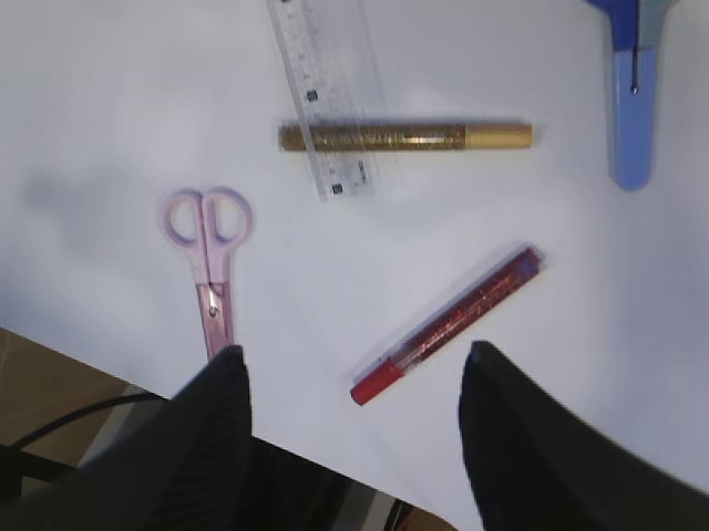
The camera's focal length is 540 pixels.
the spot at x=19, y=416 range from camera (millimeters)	1366
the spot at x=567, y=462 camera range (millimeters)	74
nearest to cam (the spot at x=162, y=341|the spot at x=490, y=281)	spot at x=490, y=281
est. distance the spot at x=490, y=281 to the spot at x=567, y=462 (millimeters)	220
